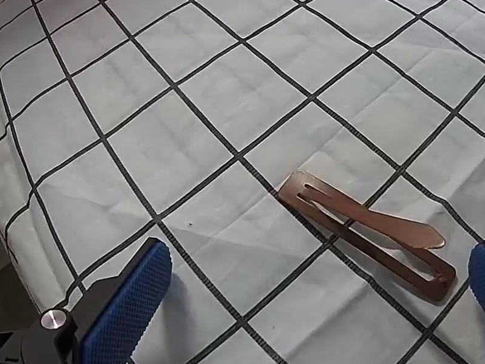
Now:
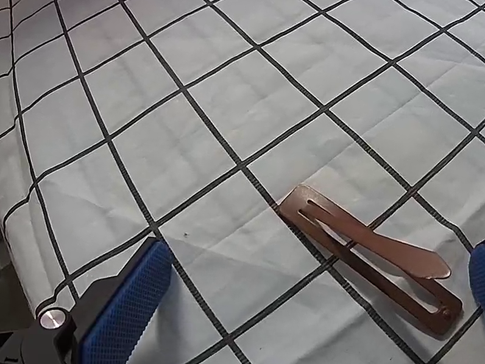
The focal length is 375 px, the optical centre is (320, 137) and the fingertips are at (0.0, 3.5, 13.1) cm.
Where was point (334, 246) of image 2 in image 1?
[334, 225]
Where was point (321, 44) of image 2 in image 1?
[303, 35]
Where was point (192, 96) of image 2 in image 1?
[183, 92]
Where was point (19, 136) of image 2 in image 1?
[12, 143]
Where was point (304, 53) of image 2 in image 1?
[288, 45]
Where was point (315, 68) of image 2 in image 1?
[300, 59]
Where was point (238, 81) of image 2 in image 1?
[226, 75]
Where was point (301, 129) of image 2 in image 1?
[292, 118]
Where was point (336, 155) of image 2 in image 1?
[327, 141]
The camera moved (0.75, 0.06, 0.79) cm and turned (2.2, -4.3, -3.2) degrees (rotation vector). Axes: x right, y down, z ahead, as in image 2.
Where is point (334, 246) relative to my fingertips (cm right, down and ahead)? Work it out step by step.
Match in image 1: (334, 225)
Lens distortion: small
With the camera's turn undone = (334, 225) rotated by (-2.2, 4.3, 3.2) degrees = (357, 242)
Shift in x = 357 - 334 = 23 px
Pixels from centre = 357 - 320 = 37 px
Depth = (focal length × move right - pixels from centre × move ahead) / shift = (375 × 0.75 - 37 × 0.79) / 23 = (281.25 - 29.23) / 23 = 252.02 / 23 = 11.0 cm
Right of the camera = (x - centre x) × depth / focal length = (334 - 320) × 11.0 / 375 = 0.4 cm
Down from the camera = (y - centre y) × depth / focal length = (246 - 137) × 11.0 / 375 = 3.2 cm
From the fingertips = (right, down, depth) - fingertips = (0.4, 3.2, 11.0) - (0.0, 3.5, 13.1) = (0.4, -0.3, -2.1) cm
Between the fingers? yes
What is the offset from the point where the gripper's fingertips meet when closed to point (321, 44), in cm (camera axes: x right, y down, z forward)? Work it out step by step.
Match in image 1: (303, 35)
Lens distortion: small
With the camera's turn undone = (303, 35) rotated by (-2.2, 4.3, 3.2) degrees = (336, 50)
Shift in x = 336 - 321 = 15 px
Pixels from centre = 336 - 320 = 16 px
Depth = (focal length × move right - pixels from centre × move ahead) / shift = (375 × 0.75 - 16 × 0.79) / 15 = (281.25 - 12.64) / 15 = 268.61 / 15 = 17.9 cm
Right of the camera = (x - centre x) × depth / focal length = (321 - 320) × 17.9 / 375 = 0.0 cm
Down from the camera = (y - centre y) × depth / focal length = (44 - 137) × 17.9 / 375 = -4.4 cm
From the fingertips = (right, down, depth) - fingertips = (0.0, -4.4, 17.9) - (0.0, 3.5, 13.1) = (0.0, -7.9, 4.8) cm
Between the fingers? no
